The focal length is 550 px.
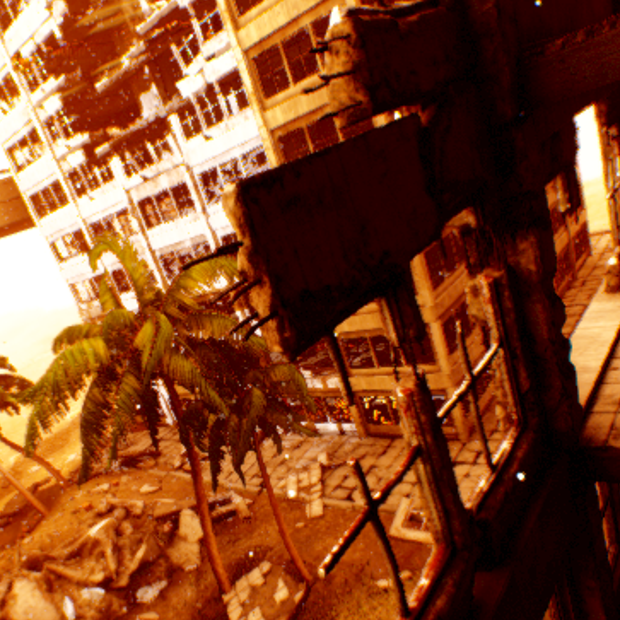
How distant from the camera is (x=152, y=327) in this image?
12.8m

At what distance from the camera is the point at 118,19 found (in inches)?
1277

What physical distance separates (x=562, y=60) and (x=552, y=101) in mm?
230

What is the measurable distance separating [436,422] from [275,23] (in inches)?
849

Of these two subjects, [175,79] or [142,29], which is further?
[175,79]

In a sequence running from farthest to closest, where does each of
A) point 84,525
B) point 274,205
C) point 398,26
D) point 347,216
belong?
point 84,525 → point 398,26 → point 347,216 → point 274,205

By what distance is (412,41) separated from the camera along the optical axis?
11.0ft

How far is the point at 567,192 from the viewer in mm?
5876

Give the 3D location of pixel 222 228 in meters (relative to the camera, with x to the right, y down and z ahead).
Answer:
(-4.34, -3.81, 26.94)

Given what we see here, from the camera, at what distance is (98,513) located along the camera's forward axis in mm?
25386

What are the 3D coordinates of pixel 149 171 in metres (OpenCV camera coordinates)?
(-8.22, -6.82, 28.01)

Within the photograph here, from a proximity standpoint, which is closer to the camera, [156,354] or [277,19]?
[156,354]

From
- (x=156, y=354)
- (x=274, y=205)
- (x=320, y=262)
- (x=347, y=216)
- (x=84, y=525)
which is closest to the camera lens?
(x=274, y=205)

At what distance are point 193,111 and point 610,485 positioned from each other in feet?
105

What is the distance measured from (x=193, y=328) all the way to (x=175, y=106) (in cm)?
1798

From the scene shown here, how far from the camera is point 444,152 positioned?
3.56 metres

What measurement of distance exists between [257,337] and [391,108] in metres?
13.1

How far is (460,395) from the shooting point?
3680 millimetres

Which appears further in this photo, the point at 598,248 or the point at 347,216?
the point at 598,248

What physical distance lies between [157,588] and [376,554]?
27.7 feet

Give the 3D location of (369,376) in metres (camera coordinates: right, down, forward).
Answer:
(2.63, 3.20, 25.47)

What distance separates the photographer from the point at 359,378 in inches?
1015

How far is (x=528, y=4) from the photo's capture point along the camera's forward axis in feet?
16.9
